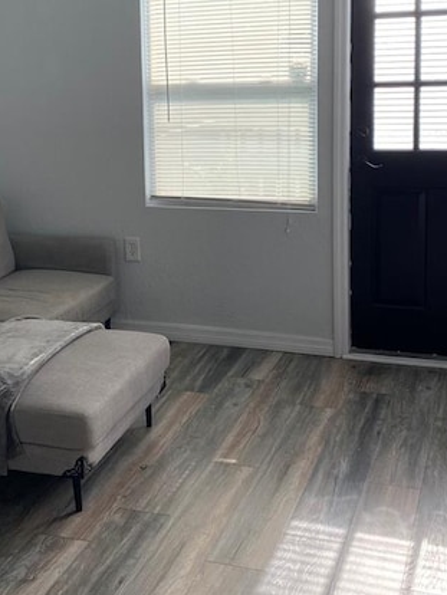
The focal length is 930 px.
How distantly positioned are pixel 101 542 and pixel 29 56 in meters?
2.82

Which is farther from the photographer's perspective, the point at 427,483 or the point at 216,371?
the point at 216,371

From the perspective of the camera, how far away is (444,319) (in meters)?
4.63

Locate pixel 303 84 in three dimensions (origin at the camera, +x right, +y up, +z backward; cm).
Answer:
(40, 105, -454)

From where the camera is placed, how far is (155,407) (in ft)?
13.7

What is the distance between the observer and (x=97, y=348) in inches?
144

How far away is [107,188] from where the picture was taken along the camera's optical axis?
4947 millimetres

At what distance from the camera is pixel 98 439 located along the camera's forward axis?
10.5ft

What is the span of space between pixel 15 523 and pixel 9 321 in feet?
3.40

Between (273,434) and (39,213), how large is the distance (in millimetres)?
1991

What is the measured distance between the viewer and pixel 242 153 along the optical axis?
15.5 feet

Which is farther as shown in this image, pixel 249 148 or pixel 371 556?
pixel 249 148

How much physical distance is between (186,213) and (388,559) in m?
2.33

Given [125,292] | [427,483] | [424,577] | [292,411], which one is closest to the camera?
[424,577]

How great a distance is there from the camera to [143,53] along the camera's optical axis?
4716 mm

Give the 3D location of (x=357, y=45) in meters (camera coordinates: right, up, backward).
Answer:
(0.64, 1.20, -4.39)

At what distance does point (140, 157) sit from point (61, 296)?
0.92 metres

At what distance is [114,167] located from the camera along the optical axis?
4909mm

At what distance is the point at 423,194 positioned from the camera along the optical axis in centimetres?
448

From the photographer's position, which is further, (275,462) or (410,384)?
(410,384)

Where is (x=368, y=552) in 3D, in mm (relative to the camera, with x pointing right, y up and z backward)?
(449, -793, -3044)

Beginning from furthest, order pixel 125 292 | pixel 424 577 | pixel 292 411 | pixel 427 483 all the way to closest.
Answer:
1. pixel 125 292
2. pixel 292 411
3. pixel 427 483
4. pixel 424 577

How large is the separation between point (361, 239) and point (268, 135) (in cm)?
70
